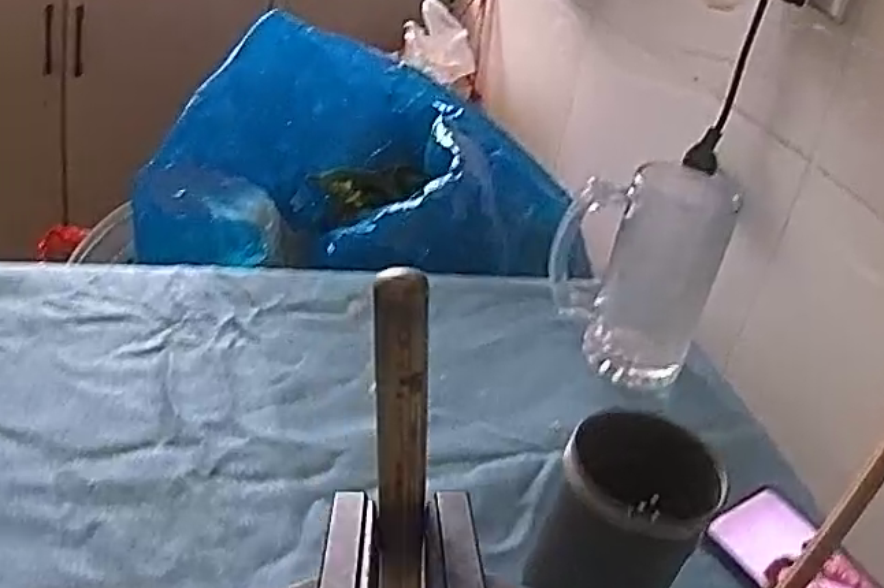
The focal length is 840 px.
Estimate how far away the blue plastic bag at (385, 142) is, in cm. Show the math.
Physical size ≈ 37.7 cm
Opposite edges: (166, 135), (522, 147)
Size in the image = √((522 - 166)² + (147 - 135)²) = 356 px
Distance from the camera = focal length × physical size / size in the image = 840 × 37.7 / 356 = 89.0 cm
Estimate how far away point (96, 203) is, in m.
1.547
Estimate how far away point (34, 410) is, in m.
0.475
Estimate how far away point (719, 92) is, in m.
0.806
